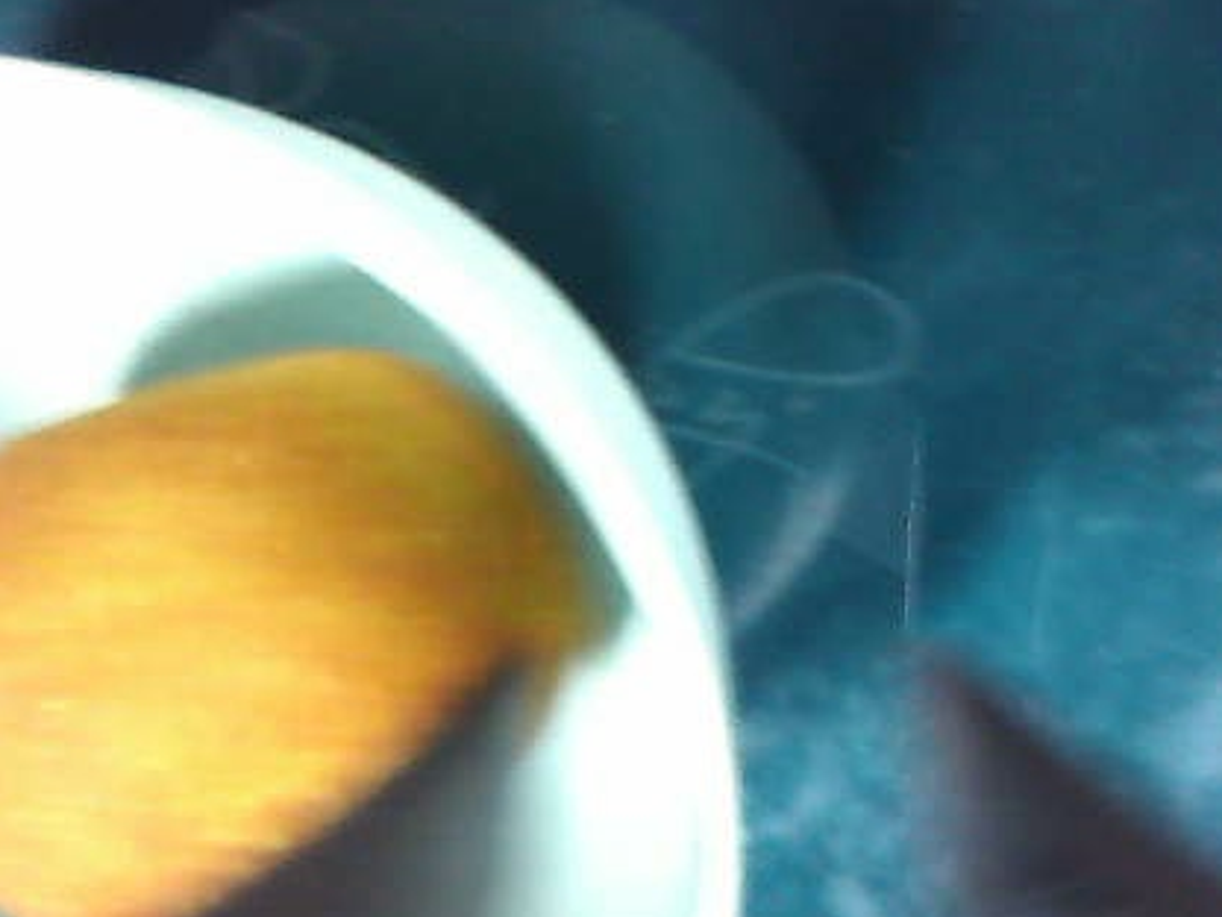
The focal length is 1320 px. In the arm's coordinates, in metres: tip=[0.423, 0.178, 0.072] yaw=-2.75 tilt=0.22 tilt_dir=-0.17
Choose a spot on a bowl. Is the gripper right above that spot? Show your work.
Bowl: pixel (10, 239)
Where the gripper would land: (733, 684)
Gap right in the picture ≈ -0.072 m
Gap up in the picture ≈ 0.038 m
Picture right, in the arm's axes = (cos(yaw), sin(yaw)) = (cos(-2.75), sin(-2.75)) = (-0.924, -0.382)
Picture up, in the arm's axes = (-sin(yaw), cos(yaw)) = (0.382, -0.924)
Move = gap right × picture right + gap up × picture up = -0.072 × (-0.924, -0.382) + 0.038 × (0.382, -0.924) = (0.081, -0.008) m
Goal = tip + move = (0.423, 0.178) + (0.081, -0.008) = (0.504, 0.170) m
Distance to move = √(0.081² + (-0.008)²) = 0.081 m
Lined up (within 0.02 m)? 0.081 ≥ 0.02, so no
